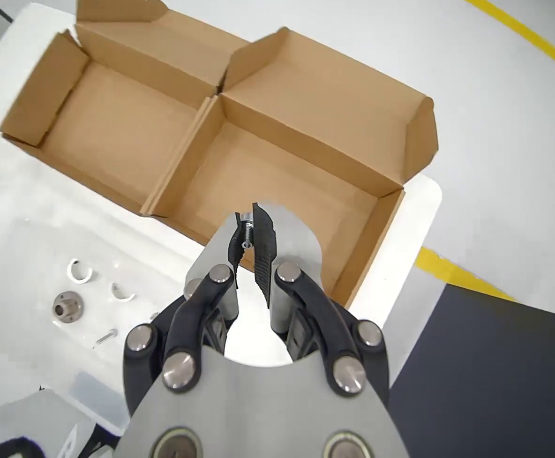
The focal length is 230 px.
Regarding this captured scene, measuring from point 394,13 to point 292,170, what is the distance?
4.750ft

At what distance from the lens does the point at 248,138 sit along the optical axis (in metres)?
0.393

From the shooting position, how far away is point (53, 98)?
36.4 cm

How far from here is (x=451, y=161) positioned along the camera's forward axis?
1.159m

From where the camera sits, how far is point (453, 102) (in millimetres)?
1154

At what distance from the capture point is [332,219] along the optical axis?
390mm

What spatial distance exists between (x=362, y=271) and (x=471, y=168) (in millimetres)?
1282

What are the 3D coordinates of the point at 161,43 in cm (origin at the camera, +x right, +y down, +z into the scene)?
(-21.3, -33.6, 37.1)

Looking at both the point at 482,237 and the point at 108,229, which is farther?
the point at 482,237

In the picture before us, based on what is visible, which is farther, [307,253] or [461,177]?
[461,177]

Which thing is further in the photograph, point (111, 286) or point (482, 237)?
point (482, 237)

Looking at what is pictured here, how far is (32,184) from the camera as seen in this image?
1.240ft

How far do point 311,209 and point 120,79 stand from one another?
1.439 feet

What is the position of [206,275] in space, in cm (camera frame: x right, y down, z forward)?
(-2.9, 1.9, 8.8)

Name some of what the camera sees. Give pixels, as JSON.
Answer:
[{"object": "small screw", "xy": [248, 234]}]

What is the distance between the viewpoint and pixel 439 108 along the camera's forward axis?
1.154 meters

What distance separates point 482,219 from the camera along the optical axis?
1.163 meters

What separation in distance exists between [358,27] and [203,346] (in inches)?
63.47
